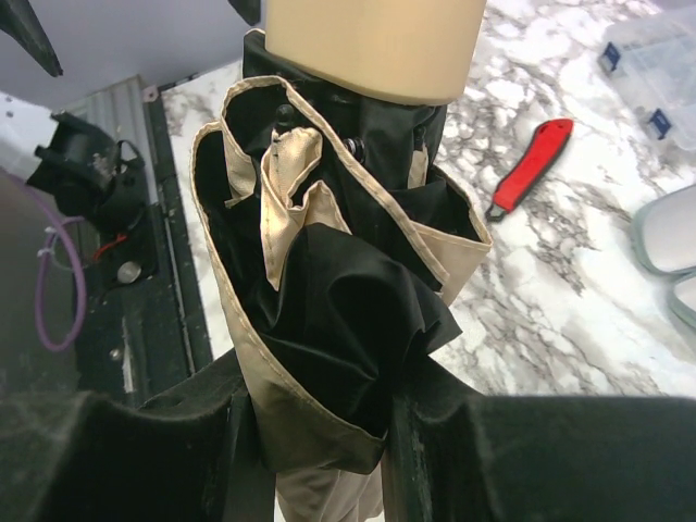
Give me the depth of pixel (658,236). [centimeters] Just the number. 41.3
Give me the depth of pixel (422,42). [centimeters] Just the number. 8.2
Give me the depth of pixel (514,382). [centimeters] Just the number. 39.8
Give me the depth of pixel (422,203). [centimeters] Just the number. 10.4
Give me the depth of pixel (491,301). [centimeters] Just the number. 43.7
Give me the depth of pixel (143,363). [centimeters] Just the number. 46.8
